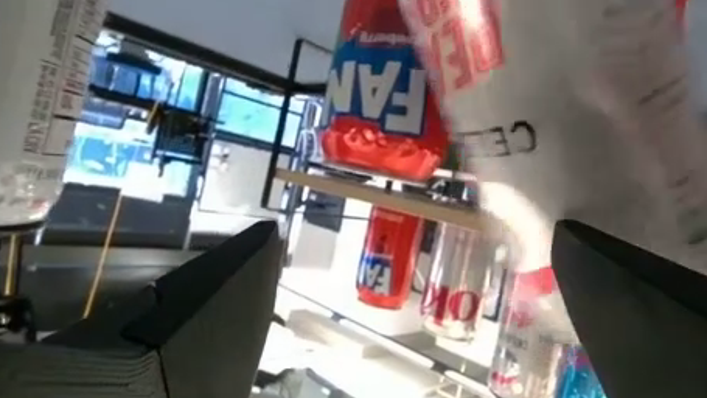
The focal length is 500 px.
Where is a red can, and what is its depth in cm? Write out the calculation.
Pixel: (387, 261)
Endpoints: (362, 254), (414, 264)
Apparent span = sqrt((414 - 362)**2 + (264 - 254)**2) = 53 px
Physical span ~ 5.4 cm
Distance from the camera = focal length * physical span / apparent span = 500 * 5.4 / 53 = 50.9 cm
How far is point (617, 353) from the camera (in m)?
0.083
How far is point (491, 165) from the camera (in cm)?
11.7
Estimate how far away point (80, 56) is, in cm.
14.8
